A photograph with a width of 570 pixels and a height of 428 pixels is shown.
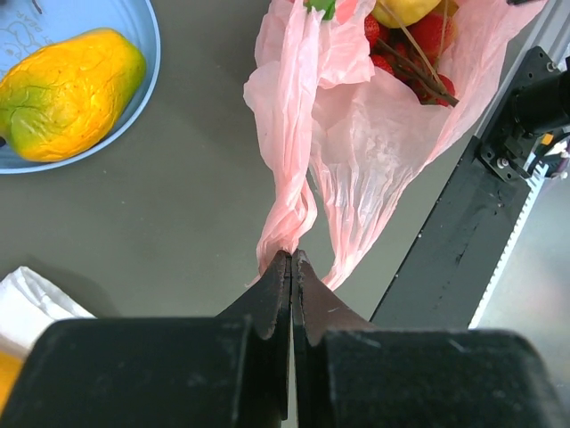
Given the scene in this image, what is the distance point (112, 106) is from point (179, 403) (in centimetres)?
25.1

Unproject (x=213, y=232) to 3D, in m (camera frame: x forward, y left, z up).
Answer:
(0.304, 0.067, -0.015)

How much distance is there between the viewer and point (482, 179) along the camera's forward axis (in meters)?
0.424

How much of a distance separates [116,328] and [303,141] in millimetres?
104

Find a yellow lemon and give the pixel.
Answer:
(406, 10)

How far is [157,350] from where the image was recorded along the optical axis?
33mm

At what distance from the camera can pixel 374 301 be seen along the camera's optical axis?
36.1 centimetres

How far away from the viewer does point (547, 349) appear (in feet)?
1.476

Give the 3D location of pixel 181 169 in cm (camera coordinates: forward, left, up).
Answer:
(29.7, 9.3, 3.8)

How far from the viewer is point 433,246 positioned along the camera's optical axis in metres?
0.391

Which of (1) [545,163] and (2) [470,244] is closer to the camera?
(2) [470,244]

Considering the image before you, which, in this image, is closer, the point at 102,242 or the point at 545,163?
the point at 102,242

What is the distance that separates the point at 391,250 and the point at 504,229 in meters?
0.171

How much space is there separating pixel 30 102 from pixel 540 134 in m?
0.533

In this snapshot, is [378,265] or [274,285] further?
[378,265]

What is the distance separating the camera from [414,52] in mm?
309

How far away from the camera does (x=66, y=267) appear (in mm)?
262

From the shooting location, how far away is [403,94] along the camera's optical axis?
0.243 m
